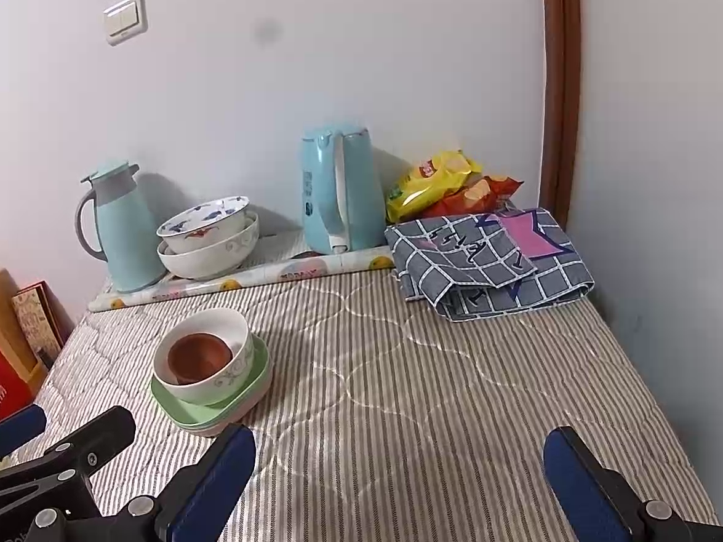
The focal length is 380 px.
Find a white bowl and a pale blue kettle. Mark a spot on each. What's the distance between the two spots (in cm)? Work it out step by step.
White bowl: pixel (223, 322), depth ≈ 40.4 cm
Pale blue kettle: pixel (343, 192), depth ≈ 53.9 cm
Offset across the image ≈ 22.8 cm
Depth offset = 53.9 - 40.4 = 13.5 cm
Total distance = sqrt(offset across the image^2 + depth offset^2) = sqrt(22.8^2 + 13.5^2) = 26.5 cm
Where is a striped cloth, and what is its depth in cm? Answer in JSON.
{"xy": [397, 514], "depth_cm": 29.9}
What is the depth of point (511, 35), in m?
0.534
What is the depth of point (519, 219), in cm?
55.4
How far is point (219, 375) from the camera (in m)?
0.334
